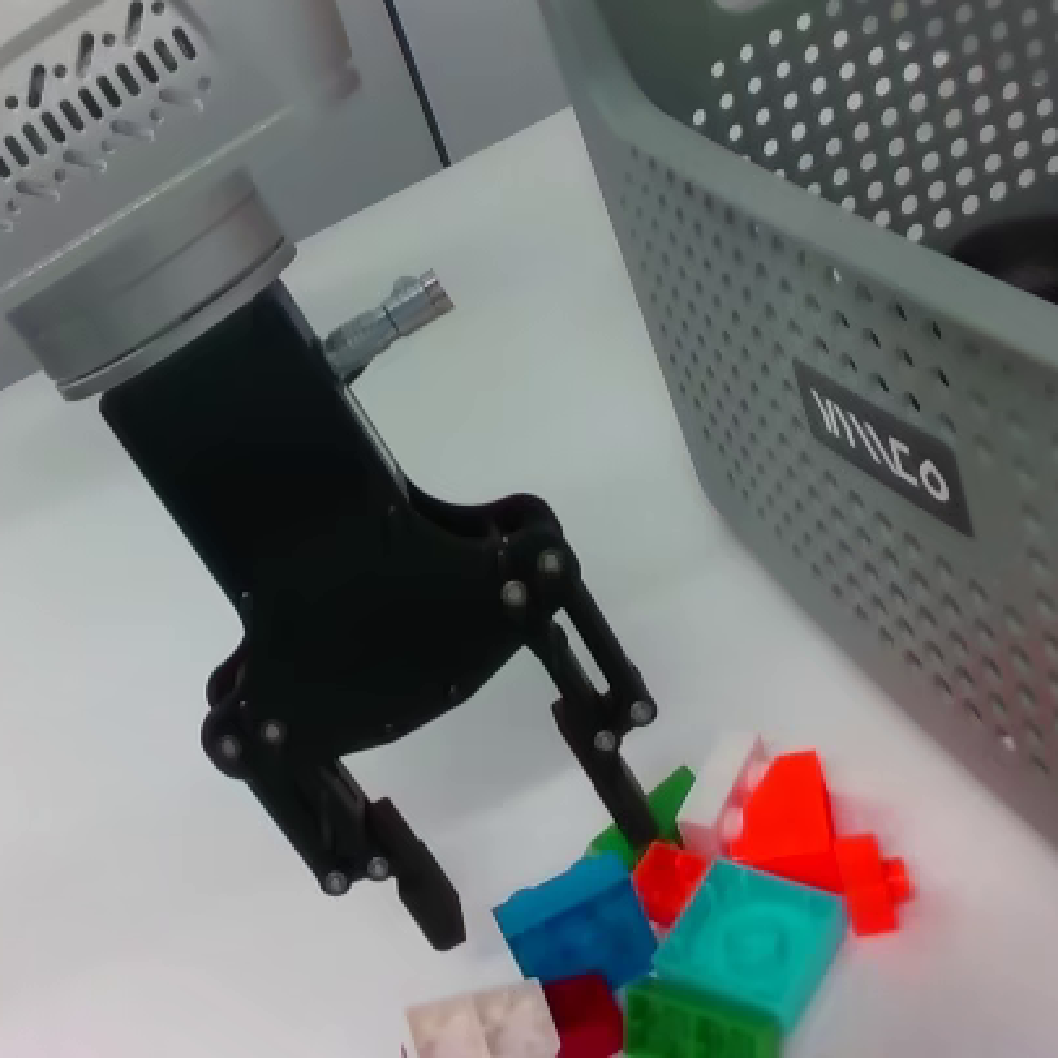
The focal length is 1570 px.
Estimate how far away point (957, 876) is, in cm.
35.6
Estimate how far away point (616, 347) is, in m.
0.587
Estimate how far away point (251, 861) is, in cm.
44.2
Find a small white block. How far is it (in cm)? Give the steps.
Position in the image: (710, 822)
Endpoints: (696, 853), (747, 736)
Size in pixels = √((747 − 696)² + (853 − 736)²) = 128 px
Physical size ≈ 3.3 cm
Distance from the camera = focal length × physical size ÷ size in pixels = 1570 × 3.3 ÷ 128 = 40.5 cm
